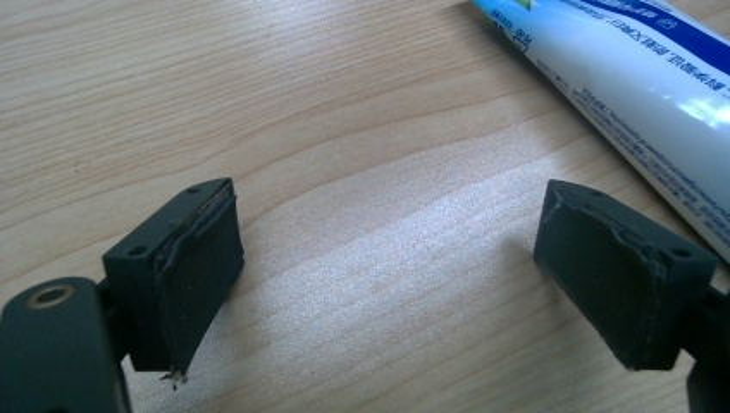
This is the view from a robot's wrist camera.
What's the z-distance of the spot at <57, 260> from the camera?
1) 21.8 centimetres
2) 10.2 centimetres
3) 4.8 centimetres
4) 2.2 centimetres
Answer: 2
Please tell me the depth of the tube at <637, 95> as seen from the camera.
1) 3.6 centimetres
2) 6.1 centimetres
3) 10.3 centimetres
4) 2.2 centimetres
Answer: 3
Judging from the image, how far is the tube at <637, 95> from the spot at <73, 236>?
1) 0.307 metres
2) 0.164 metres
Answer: 2
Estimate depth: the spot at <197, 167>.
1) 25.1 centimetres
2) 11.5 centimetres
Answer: 2
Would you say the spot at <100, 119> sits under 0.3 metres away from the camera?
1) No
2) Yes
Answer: 2
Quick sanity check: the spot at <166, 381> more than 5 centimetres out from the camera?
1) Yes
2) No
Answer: 1
